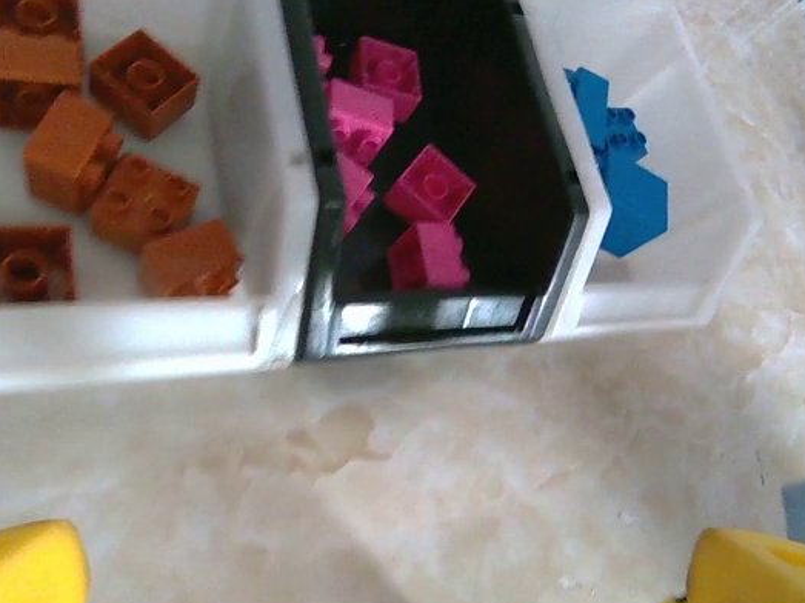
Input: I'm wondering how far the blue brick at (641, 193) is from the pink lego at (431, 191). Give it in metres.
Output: 0.101 metres.
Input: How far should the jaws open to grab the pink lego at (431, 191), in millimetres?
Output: 32 millimetres.
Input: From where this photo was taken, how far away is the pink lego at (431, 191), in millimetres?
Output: 296 millimetres.
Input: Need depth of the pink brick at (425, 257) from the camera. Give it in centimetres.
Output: 26.4 centimetres.
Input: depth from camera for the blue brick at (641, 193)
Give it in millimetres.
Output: 291 millimetres.
